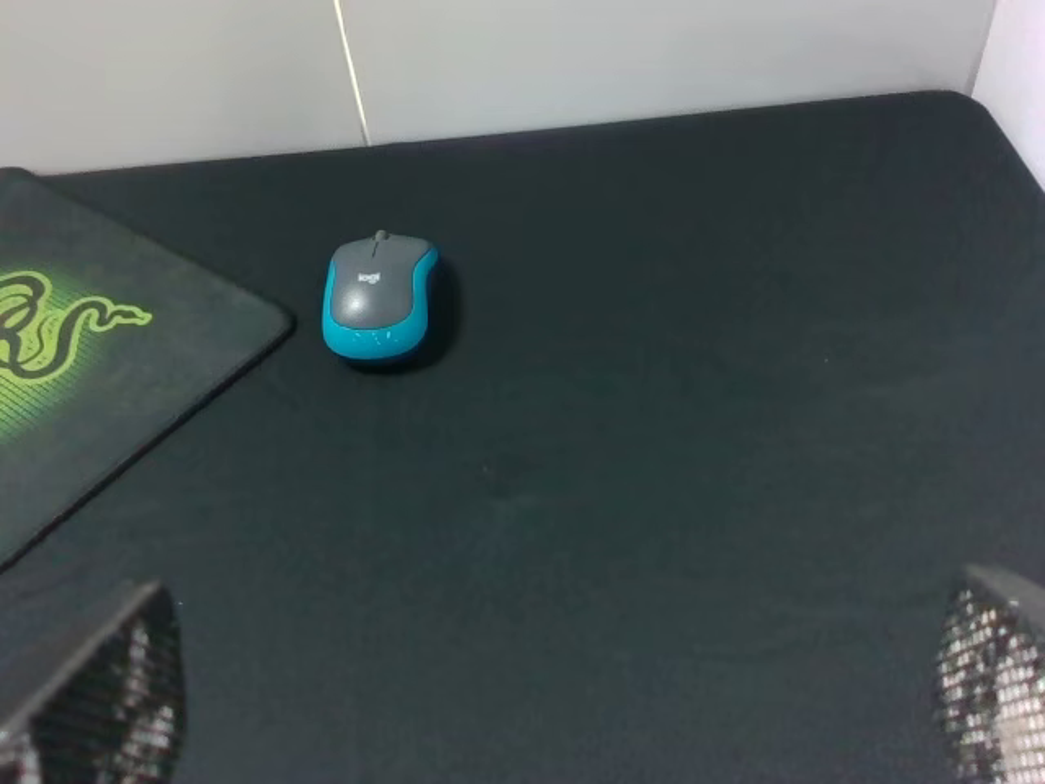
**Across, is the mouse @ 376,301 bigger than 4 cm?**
yes

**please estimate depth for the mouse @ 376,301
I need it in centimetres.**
49.5 cm

